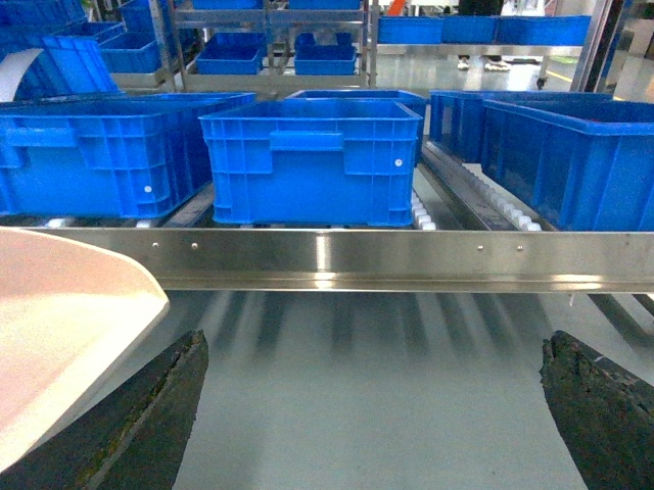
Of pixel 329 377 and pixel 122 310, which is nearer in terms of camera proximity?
pixel 122 310

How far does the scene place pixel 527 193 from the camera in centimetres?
76.0

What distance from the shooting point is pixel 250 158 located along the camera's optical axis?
59.5 cm

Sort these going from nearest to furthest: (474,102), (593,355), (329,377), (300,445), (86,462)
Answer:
1. (86,462)
2. (593,355)
3. (300,445)
4. (329,377)
5. (474,102)

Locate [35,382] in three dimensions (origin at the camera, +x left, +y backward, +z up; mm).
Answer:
(164, -223, -71)

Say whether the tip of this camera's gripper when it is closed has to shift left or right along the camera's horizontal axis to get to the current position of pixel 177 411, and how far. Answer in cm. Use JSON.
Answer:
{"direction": "left", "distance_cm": 4.1}

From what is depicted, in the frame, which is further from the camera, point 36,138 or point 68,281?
point 36,138

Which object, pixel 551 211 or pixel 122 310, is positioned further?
pixel 551 211

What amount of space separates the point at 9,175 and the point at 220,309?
1.599 feet

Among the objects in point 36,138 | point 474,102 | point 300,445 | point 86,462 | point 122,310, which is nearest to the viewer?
point 86,462

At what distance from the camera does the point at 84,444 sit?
0.064 m

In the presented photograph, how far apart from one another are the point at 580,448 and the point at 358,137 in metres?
0.529

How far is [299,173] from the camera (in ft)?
1.973

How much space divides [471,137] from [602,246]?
0.540 m

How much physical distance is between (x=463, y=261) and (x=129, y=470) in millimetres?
575

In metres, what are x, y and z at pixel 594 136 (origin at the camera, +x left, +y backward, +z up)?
(-0.355, -0.554, 0.162)

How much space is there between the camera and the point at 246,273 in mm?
603

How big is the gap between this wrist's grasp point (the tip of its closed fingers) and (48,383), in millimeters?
209

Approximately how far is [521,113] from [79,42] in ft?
3.989

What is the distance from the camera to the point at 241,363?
833mm

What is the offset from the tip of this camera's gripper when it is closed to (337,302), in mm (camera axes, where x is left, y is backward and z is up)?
(1, -895, -96)

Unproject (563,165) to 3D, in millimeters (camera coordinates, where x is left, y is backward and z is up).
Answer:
(-351, -622, 135)

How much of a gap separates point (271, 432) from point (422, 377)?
30.9 cm

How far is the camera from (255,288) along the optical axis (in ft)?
1.928

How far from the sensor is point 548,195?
0.680m

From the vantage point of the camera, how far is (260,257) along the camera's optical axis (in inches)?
23.28

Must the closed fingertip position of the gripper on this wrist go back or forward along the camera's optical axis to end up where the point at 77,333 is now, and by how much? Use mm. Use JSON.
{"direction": "forward", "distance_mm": 150}
